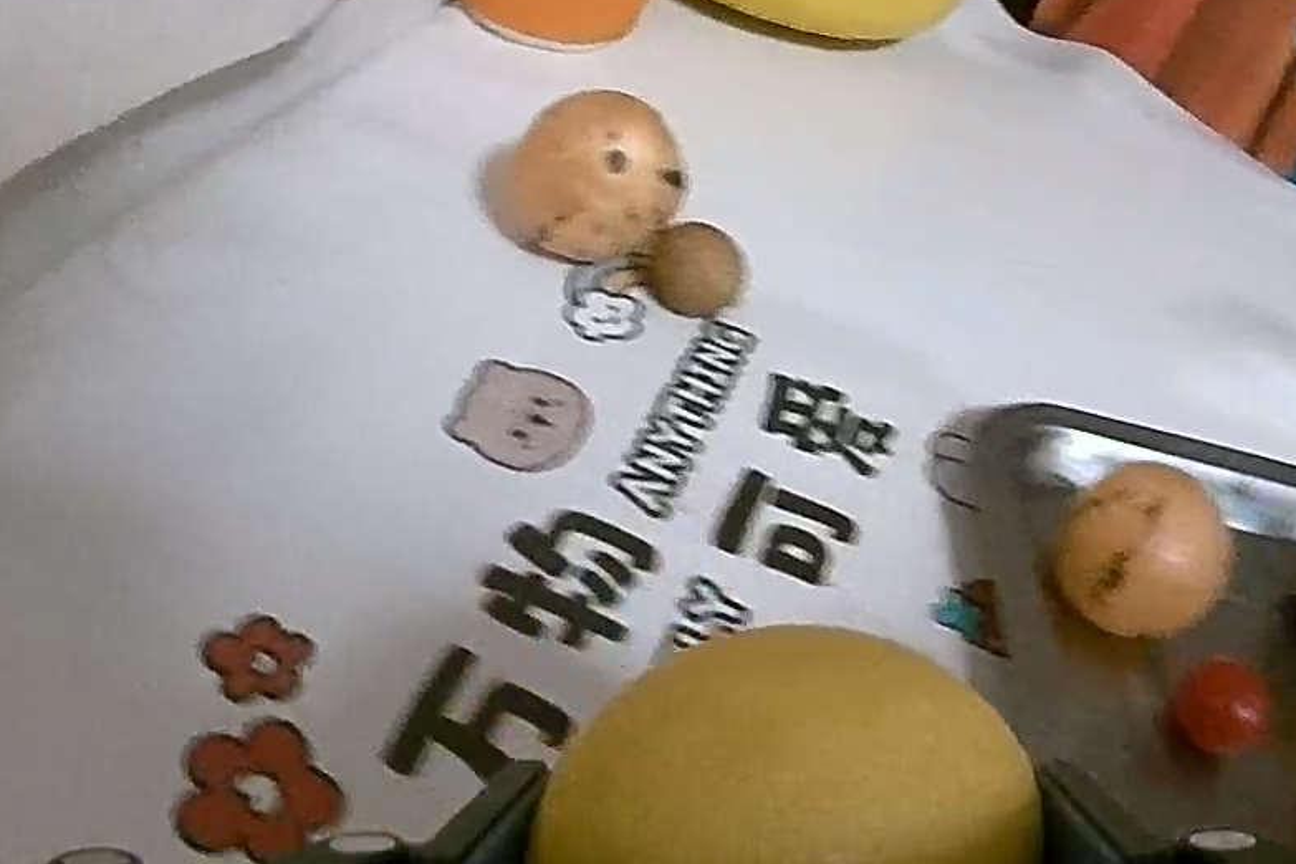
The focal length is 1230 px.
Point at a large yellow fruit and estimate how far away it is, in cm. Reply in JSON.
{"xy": [790, 858], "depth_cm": 11.6}
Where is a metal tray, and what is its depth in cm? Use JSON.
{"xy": [1278, 510], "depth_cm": 37.5}
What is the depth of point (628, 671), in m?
0.257
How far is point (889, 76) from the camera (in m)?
0.547
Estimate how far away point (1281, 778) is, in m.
0.296
